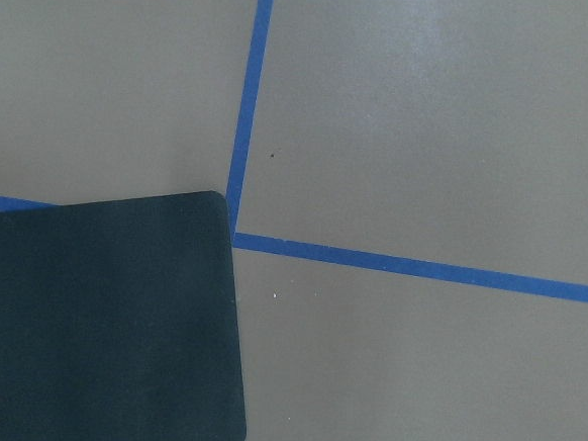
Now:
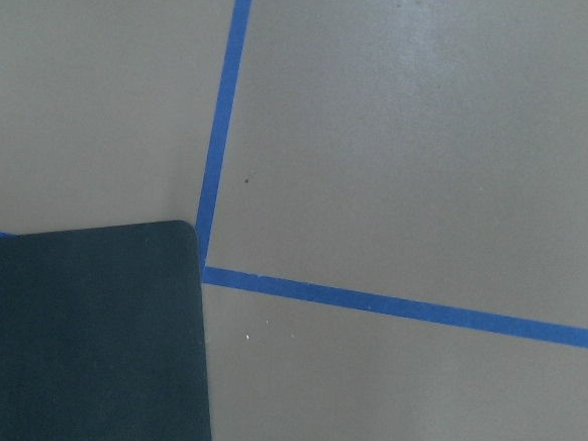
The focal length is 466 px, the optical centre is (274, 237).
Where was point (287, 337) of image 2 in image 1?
[310, 294]
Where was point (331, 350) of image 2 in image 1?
[350, 305]
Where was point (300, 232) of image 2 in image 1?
[321, 200]
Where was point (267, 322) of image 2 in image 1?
[292, 281]
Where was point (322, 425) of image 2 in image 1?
[342, 372]
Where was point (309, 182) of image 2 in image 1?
[329, 156]
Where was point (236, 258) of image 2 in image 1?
[264, 224]
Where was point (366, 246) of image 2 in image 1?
[380, 212]
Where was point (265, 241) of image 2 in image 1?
[289, 209]
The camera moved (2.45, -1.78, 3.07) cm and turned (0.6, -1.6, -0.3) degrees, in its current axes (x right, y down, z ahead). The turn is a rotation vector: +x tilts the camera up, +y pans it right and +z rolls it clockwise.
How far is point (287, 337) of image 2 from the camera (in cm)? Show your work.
Match in image 1: (310, 294)
Lens distortion: small
Without the rotation = (310, 294) rotated by (-0.6, 1.6, 0.3) degrees = (323, 299)
Shift in y = 299 - 337 = -38 px
Pixels from centre = 299 - 237 = 62 px
Depth = (focal length * move down - pixels from centre * move ahead) / shift = (466 * (-1.78) - 62 * 3.07) / (-38) = (-829.48 - 190.34) / (-38) = -1019.82 / (-38) = 26.8 cm
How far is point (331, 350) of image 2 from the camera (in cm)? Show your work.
Match in image 1: (350, 305)
Lens distortion: small
Without the rotation = (350, 305) rotated by (-0.6, 1.6, 0.3) degrees = (363, 311)
Shift in y = 311 - 350 = -39 px
Pixels from centre = 311 - 237 = 74 px
Depth = (focal length * move down - pixels from centre * move ahead) / shift = (466 * (-1.78) - 74 * 3.07) / (-39) = (-829.48 - 227.18) / (-39) = -1056.66 / (-39) = 27.1 cm
